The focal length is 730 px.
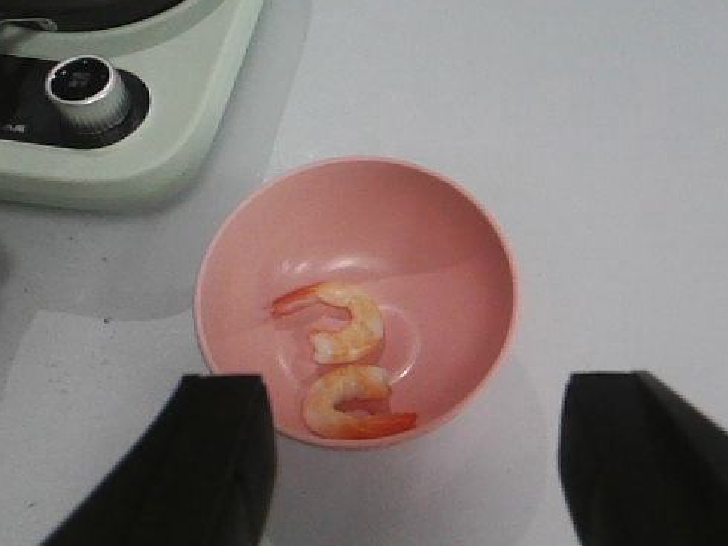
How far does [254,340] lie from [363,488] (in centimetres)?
8.1

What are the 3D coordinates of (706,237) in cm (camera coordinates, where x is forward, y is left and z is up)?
(38.0, -18.0, 1.8)

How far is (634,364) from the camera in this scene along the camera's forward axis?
1.143 feet

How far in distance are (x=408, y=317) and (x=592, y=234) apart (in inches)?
4.44

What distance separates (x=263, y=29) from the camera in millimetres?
463

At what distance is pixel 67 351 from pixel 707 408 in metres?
0.301

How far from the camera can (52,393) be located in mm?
354

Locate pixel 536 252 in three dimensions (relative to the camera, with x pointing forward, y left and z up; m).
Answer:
(0.380, -0.090, 0.010)

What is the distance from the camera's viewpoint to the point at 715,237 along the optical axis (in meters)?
0.380

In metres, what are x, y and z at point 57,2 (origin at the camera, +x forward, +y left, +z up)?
(0.396, 0.163, 0.145)

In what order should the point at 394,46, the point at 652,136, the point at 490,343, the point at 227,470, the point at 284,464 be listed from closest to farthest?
the point at 227,470 < the point at 490,343 < the point at 284,464 < the point at 652,136 < the point at 394,46

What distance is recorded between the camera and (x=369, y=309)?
13.91 inches

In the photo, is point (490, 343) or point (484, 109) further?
point (484, 109)

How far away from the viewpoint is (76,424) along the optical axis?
347 mm

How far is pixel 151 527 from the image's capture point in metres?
0.078

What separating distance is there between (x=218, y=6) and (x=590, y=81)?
221 millimetres

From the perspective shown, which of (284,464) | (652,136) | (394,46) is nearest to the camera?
(284,464)

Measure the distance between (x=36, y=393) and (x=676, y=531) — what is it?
33.1 cm

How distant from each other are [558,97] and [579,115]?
1.7 centimetres

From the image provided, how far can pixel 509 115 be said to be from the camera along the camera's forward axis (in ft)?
1.393

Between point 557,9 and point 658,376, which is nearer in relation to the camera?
point 658,376

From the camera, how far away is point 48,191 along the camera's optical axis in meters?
0.351
